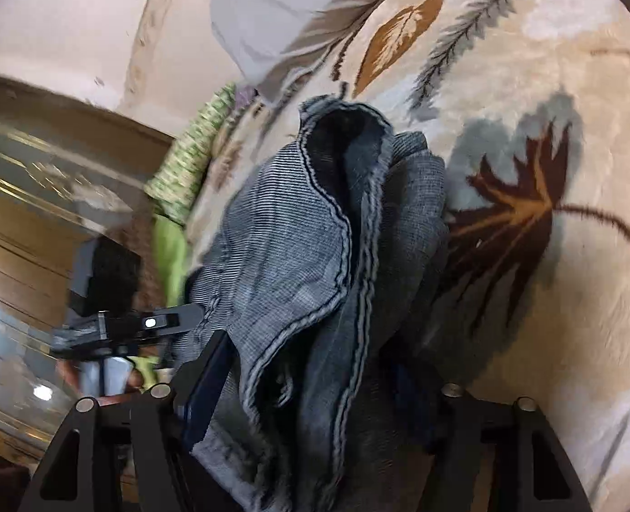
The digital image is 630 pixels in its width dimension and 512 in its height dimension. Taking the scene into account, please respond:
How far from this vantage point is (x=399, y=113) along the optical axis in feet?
0.625

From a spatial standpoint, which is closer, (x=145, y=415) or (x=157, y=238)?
(x=145, y=415)

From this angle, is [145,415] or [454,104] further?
[454,104]

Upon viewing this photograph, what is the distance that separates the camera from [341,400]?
0.261 ft

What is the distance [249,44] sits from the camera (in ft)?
1.363

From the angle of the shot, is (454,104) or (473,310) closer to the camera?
(473,310)

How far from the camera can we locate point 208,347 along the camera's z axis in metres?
0.096

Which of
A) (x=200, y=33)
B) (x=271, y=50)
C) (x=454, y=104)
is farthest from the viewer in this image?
(x=200, y=33)

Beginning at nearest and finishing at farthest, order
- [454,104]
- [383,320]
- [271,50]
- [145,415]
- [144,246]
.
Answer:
[145,415] < [383,320] < [454,104] < [271,50] < [144,246]

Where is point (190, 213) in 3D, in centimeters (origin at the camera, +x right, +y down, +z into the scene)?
(-35.8, -12.4, 74.8)

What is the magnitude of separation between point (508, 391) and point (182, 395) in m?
0.111

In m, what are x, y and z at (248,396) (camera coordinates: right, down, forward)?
(-0.023, 0.049, 0.088)

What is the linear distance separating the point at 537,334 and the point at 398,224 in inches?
2.67

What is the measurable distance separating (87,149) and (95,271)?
1.148 m

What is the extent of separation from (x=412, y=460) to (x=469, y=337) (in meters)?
0.058

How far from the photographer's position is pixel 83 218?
0.830 m

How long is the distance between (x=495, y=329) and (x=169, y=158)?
2.884 feet

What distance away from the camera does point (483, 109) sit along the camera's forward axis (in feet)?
0.414

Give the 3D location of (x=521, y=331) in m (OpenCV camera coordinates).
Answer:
(0.077, 0.027, 0.081)

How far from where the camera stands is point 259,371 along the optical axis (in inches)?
3.46

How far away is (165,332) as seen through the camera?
16.5 cm

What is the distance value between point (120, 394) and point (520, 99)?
0.346 metres

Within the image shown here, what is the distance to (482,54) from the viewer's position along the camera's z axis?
5.27 inches
